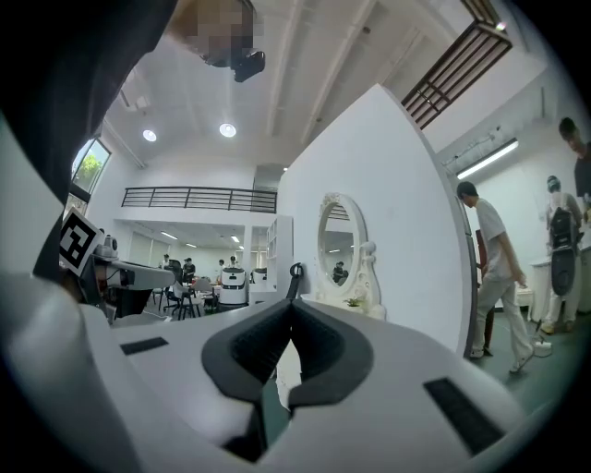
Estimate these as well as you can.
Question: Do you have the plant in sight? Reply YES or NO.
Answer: YES

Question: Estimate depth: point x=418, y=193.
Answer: ~0.40 m

